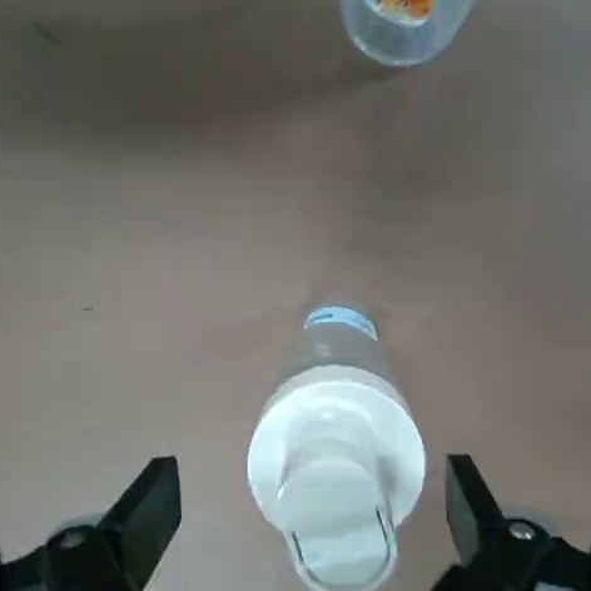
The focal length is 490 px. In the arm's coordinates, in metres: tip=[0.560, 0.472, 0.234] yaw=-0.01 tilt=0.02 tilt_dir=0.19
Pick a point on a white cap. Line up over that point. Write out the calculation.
White cap: at (336, 460)
Spot straight below the gripper: (316, 462)
Offset right in the image: about 0.006 m
Offset up in the image: about 0.016 m
Image right, in the arm's axes = (cos(yaw), sin(yaw)) = (cos(-0.01), sin(-0.01)) = (1.000, -0.010)
Image up, in the arm's axes = (-sin(yaw), cos(yaw)) = (0.010, 1.000)
Move = offset right * image right + offset up * image up = 0.006 * (1.000, -0.010) + 0.016 * (0.010, 1.000) = (0.006, 0.016) m
New position = tip + move = (0.560, 0.472) + (0.006, 0.016) = (0.566, 0.488) m
Length of the move = sqrt(0.006^2 + 0.016^2) = 0.017 m
Already lined up (within 0.02 m)? 0.017 < 0.02, so yes
